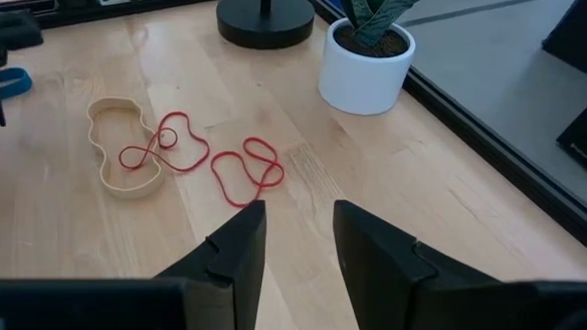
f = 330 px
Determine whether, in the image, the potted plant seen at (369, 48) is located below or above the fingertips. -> above
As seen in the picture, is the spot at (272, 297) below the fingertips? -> yes
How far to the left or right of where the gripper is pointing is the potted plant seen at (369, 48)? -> 4.0 inches right
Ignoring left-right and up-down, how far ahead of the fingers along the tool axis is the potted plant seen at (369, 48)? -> 10.9 inches
